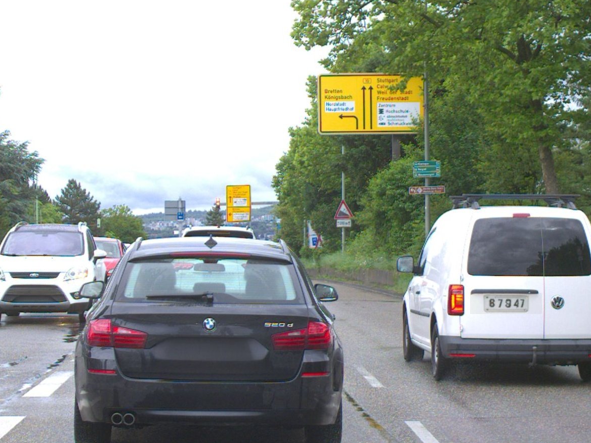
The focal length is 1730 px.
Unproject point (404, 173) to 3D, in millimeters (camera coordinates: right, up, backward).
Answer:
(3382, 1497, -54135)

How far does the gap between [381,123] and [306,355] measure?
47231mm

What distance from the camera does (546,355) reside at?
1667 centimetres

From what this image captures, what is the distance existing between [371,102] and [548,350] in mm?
41391

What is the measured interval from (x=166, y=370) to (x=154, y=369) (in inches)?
3.0

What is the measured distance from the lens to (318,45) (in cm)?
4570

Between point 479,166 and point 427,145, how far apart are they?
1.77 meters

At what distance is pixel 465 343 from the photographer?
17.0m

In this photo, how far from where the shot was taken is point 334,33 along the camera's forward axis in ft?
151

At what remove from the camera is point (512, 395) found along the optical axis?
16.4 meters

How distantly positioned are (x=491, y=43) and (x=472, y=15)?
2360 millimetres

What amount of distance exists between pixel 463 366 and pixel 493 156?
116ft

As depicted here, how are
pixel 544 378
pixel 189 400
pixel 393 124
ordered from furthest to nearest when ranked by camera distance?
pixel 393 124 > pixel 544 378 > pixel 189 400

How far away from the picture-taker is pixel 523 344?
1676 centimetres

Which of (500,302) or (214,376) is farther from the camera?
(500,302)

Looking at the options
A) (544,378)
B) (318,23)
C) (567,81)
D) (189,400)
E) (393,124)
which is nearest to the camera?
(189,400)

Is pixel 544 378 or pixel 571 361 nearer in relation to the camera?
pixel 571 361

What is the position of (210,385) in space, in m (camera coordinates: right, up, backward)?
(-0.53, -1.01, -10.74)

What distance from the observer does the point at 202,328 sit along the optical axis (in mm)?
10762

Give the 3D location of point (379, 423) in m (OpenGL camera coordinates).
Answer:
(0.68, -1.62, -14.06)

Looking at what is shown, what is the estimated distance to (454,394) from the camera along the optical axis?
16425mm

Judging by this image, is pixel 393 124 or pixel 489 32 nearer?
pixel 489 32

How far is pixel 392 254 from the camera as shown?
62442 mm
